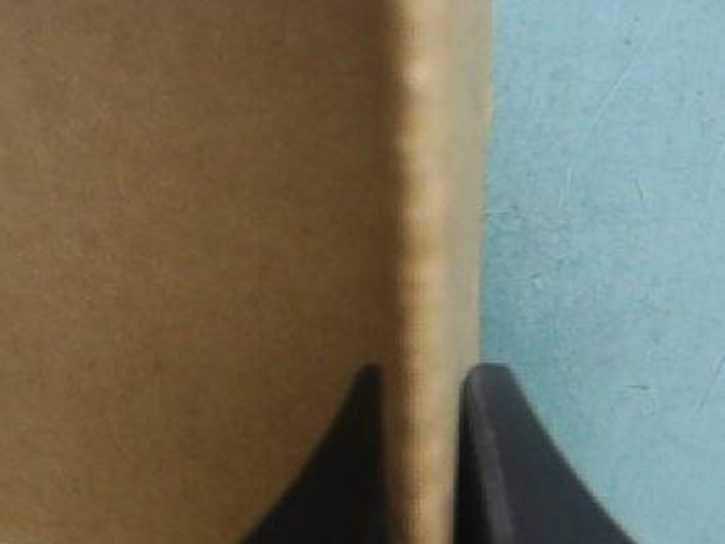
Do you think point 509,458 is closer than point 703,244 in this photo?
Yes

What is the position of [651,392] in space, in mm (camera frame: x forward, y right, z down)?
(343, 97, 40)

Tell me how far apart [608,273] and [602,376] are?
3.5 centimetres

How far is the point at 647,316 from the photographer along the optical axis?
1.136ft

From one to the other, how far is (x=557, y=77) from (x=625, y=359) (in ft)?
0.34

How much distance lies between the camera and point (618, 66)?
0.36m

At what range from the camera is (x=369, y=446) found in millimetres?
100

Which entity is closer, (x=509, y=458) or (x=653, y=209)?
(x=509, y=458)

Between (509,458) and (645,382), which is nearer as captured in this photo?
(509,458)

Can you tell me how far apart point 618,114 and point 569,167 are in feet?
0.09

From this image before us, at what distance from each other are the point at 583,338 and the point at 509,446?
0.26 meters

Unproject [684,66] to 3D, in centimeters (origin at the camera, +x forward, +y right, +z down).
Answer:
(35.5, 11.6, -7.3)

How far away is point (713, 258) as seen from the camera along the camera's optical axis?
0.35 meters

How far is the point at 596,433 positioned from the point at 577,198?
8.0cm

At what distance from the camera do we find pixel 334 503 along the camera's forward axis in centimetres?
9.0

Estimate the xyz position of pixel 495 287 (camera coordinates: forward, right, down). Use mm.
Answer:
(351, 46, 5)

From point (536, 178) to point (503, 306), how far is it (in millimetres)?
47

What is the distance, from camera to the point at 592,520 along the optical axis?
3.45 inches

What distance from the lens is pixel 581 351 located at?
346mm

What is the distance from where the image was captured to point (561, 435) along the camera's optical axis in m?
0.34

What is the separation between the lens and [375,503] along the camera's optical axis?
90 mm
